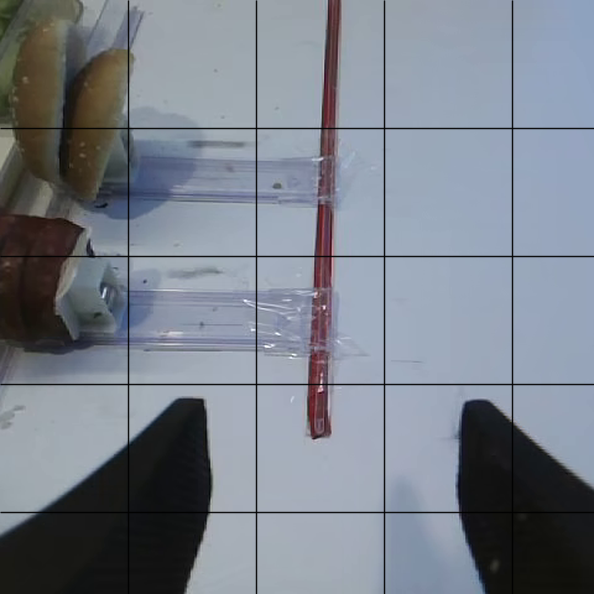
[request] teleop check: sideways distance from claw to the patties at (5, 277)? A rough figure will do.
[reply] 141 millimeters left
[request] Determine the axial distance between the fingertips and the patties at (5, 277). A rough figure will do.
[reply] 147 millimeters
